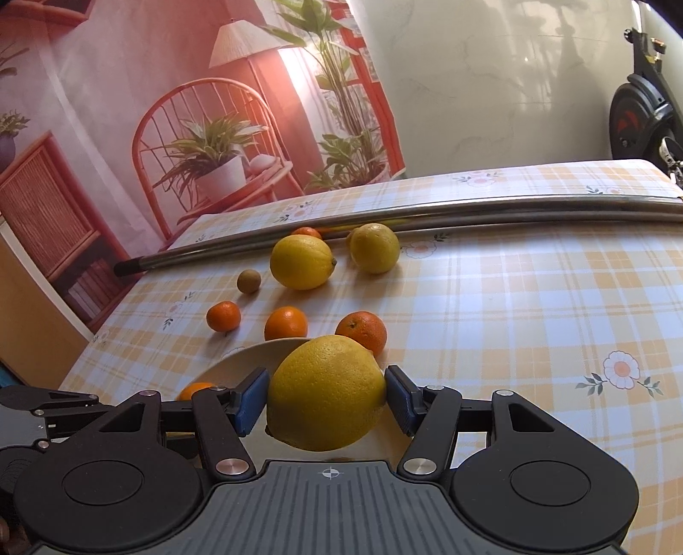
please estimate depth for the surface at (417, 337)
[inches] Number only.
9.0
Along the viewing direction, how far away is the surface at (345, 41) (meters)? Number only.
0.827
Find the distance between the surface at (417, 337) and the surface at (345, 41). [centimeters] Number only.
109.0
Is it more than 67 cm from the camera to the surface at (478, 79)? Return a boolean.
true
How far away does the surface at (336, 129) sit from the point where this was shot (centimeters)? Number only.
93.8
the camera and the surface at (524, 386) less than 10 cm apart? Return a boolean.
false
